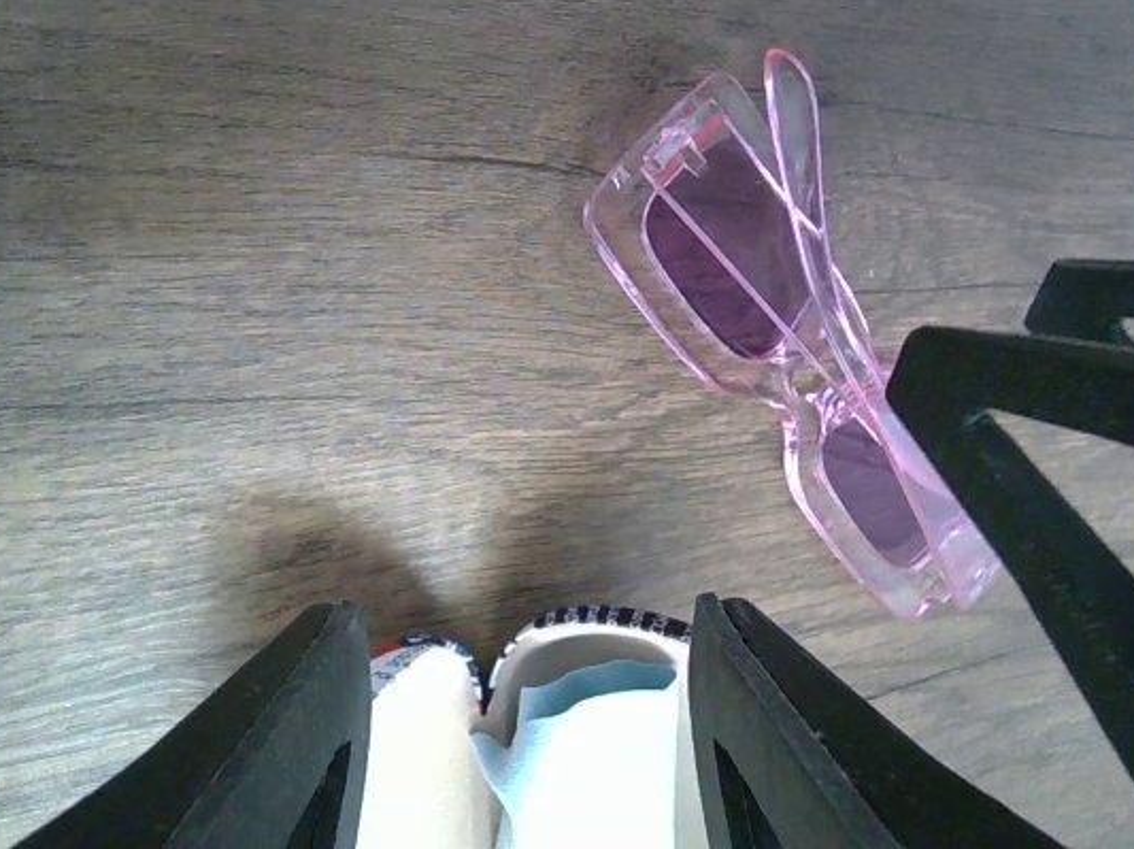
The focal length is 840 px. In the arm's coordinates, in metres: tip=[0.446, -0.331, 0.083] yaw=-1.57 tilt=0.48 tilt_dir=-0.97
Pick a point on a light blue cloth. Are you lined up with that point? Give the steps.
Light blue cloth: pixel (586, 773)
Spot straight below the gripper: (383, 468)
Offset right in the picture ≈ 0.030 m
Offset up in the picture ≈ -0.056 m
Picture right, in the arm's axes = (cos(yaw), sin(yaw)) = (cos(-1.57), sin(-1.57)) = (0.001, -1.000)
Picture up, in the arm's axes = (-sin(yaw), cos(yaw)) = (1.000, 0.001)
Move = offset right × picture right + offset up × picture up = 0.030 × (0.001, -1.000) + (-0.056) × (1.000, 0.001) = (-0.056, -0.030) m
Goal = tip + move = (0.446, -0.331) + (-0.056, -0.030) = (0.390, -0.361) m
Distance to move = √((-0.056)² + (-0.030)²) = 0.064 m
Lined up (within 0.02 m)? 0.064 ≥ 0.02, so no
